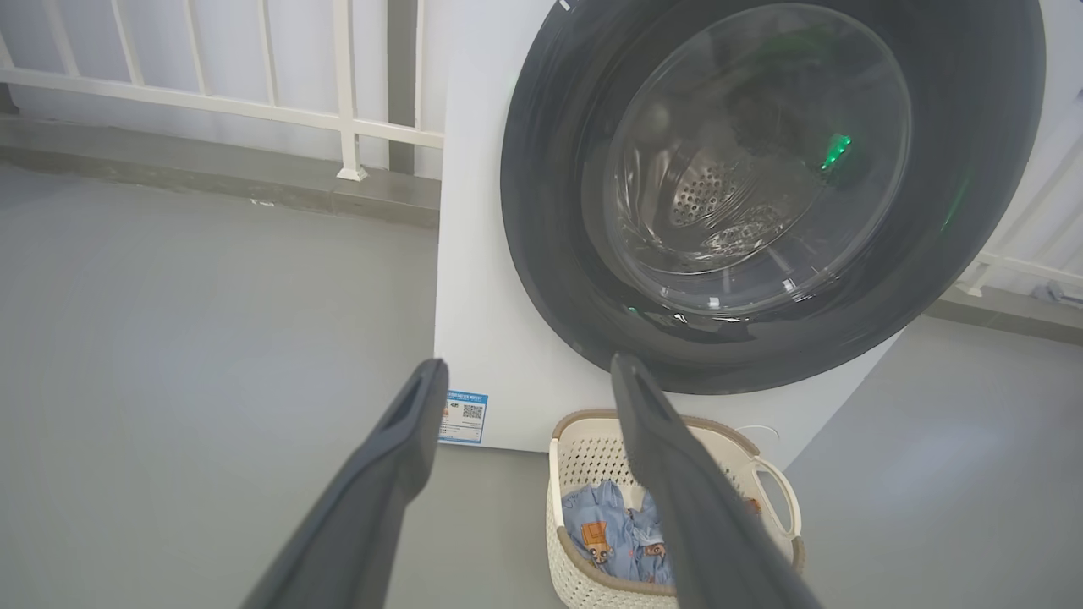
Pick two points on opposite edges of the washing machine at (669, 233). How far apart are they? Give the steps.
True size ≈ 50.7 cm
Opposite edges: (440, 233), (989, 233)
Apparent size = 989 − 440 = 549 px
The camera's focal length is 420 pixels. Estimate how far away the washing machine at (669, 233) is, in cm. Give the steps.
Depth = focal length × true size ÷ apparent size = 420 × 50.7 ÷ 549 = 38.8 cm
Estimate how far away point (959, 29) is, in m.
0.291
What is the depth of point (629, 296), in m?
0.438
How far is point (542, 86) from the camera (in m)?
0.316
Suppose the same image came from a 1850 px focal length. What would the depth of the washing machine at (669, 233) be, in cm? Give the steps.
Depth = focal length × true size ÷ apparent size = 1850 × 50.7 ÷ 549 = 170.8 cm
